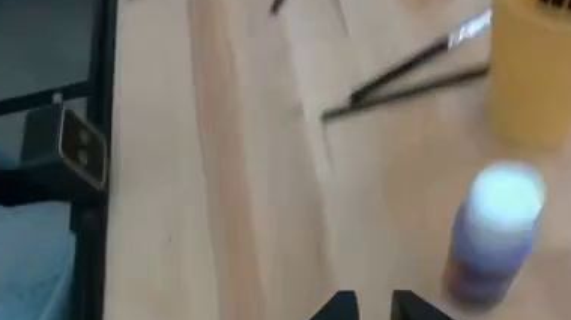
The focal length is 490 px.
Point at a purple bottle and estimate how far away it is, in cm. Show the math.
Position in the image: (492, 236)
Endpoints: (452, 224), (532, 246)
Size in pixels = √((532 - 452)² + (246 - 224)²) = 83 px
Real size ≈ 3.3 cm
Depth = focal length × real size / size in pixels = 490 × 3.3 / 83 = 19.5 cm
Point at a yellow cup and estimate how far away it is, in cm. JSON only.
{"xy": [565, 48], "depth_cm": 23.2}
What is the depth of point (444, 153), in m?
0.318
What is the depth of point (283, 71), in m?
0.367
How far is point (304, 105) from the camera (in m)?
0.349
